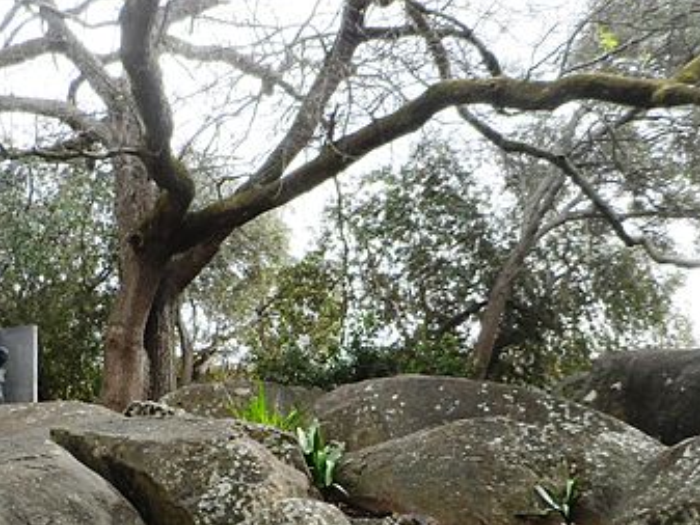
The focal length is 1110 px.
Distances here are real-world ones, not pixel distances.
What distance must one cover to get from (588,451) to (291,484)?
2850 millimetres

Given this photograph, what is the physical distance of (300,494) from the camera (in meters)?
6.70

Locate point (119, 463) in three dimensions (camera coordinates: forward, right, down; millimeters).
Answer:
(7142, -1519, 1322)

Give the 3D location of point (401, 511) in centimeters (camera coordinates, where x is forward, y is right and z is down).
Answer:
(792, 38, 181)

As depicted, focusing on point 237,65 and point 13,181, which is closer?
point 237,65

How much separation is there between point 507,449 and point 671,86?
3.28 m

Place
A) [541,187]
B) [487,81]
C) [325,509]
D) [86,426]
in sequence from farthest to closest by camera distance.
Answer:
[541,187] > [487,81] > [86,426] > [325,509]

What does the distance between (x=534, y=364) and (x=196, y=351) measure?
7995 millimetres

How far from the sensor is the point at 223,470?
21.8 feet

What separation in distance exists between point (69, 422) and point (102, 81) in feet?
17.6

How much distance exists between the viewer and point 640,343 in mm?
16470

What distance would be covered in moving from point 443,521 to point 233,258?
12.4 m

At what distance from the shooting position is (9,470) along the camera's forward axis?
6.84m

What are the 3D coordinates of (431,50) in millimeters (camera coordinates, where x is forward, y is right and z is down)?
(10849, 749, -1965)

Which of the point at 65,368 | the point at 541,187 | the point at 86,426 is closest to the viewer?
the point at 86,426

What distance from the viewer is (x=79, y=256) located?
18.6 metres

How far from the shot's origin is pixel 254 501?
6.30 meters

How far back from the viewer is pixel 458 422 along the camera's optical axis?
866 centimetres

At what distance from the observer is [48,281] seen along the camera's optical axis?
18.3m

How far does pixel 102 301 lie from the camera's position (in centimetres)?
1870

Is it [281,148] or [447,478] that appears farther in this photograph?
[281,148]

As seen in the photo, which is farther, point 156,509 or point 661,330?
point 661,330

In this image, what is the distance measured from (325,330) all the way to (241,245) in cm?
356
